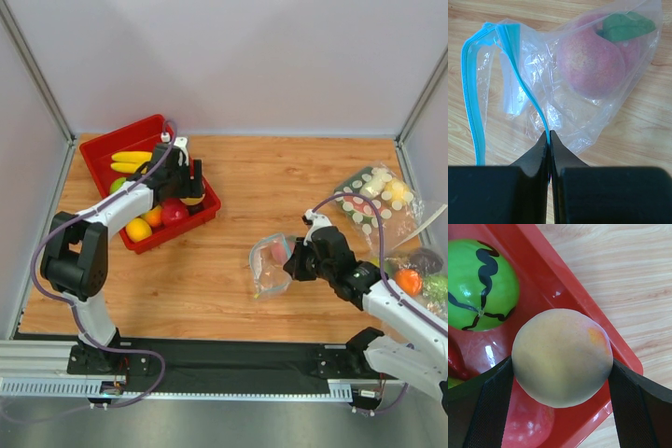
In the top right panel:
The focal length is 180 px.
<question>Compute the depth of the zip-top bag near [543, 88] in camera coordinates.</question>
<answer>The depth is 229 mm.</answer>
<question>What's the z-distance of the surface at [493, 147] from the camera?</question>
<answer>Roughly 276 mm from the viewpoint.</answer>
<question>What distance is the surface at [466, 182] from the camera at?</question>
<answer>Estimated at 31 mm.</answer>
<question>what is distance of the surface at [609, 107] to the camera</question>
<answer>That's 210 mm.</answer>
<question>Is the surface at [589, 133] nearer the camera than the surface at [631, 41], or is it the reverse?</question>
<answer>Closer: the surface at [631, 41]</answer>
